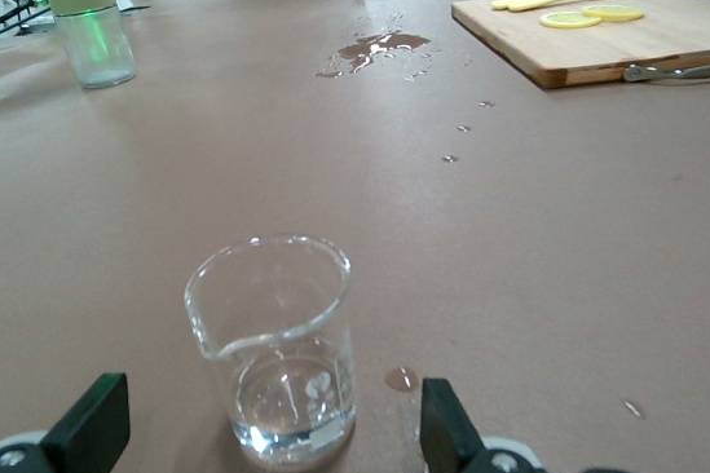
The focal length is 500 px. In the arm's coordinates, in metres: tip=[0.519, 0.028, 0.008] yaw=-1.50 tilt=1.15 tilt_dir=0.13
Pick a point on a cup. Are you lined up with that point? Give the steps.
Cup: at (267, 299)
Spot straight below the gripper: (279, 387)
Error right in the picture ~ -0.006 m
Error up in the picture ~ 0.041 m
Picture right, in the arm's axes = (cos(yaw), sin(yaw)) = (cos(-1.50), sin(-1.50)) = (0.071, -0.997)
Picture up, in the arm's axes = (-sin(yaw), cos(yaw)) = (0.997, 0.071)
Move = error right * picture right + error up * picture up = -0.006 * (0.071, -0.997) + 0.041 * (0.997, 0.071) = (0.040, 0.009) m
Goal = tip + move = (0.519, 0.028) + (0.040, 0.009) = (0.559, 0.037) m
Distance to move = sqrt(0.040**2 + 0.009**2) = 0.041 m
Lined up (within 0.02 m)? 0.041 >= 0.02, so no
